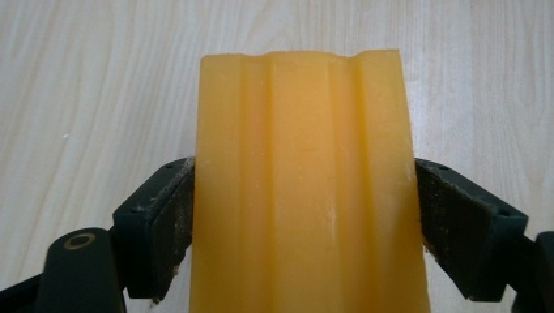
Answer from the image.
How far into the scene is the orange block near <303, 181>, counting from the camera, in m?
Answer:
0.077 m
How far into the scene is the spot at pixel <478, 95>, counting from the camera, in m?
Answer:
0.183 m
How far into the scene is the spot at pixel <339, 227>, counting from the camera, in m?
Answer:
0.075 m
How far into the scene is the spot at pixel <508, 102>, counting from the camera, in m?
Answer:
0.182 m
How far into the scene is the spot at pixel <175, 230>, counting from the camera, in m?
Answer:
0.076 m
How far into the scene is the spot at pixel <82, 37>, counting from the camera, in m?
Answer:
0.204 m
